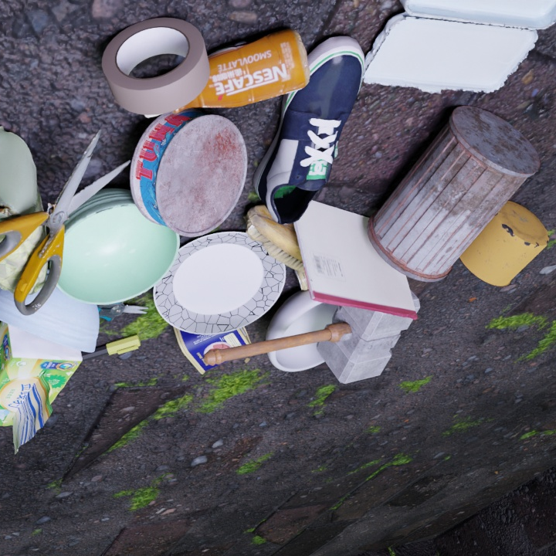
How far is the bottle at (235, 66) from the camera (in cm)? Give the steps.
Edge pixels: (176, 109), (308, 66)
Actual size across the line of sight ~ 13.7 cm
Apparent size = sqrt((308 - 176)**2 + (109 - 66)**2) = 139 px
Focal length ~ 710 px
Depth = focal length * actual size / apparent size = 710 * 13.7 / 139 = 70.0 cm
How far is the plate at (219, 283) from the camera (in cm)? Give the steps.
Edge pixels: (153, 287), (283, 287)
Actual size across the line of sight ~ 18.4 cm
Apparent size = 283 - 153 = 130 px
Depth = focal length * actual size / apparent size = 710 * 18.4 / 130 = 100.5 cm
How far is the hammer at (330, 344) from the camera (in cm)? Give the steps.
Edge pixels: (208, 351), (379, 374)
Actual size across the line of sight ~ 24.5 cm
Apparent size = sqrt((379 - 208)**2 + (374 - 351)**2) = 173 px
Depth = focal length * actual size / apparent size = 710 * 24.5 / 173 = 100.5 cm
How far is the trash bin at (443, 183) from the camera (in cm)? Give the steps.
Edge pixels: (509, 124), (388, 263)
Actual size across the line of sight ~ 24.0 cm
Apparent size = sqrt((509 - 388)**2 + (263 - 124)**2) = 184 px
Depth = focal length * actual size / apparent size = 710 * 24.0 / 184 = 92.6 cm
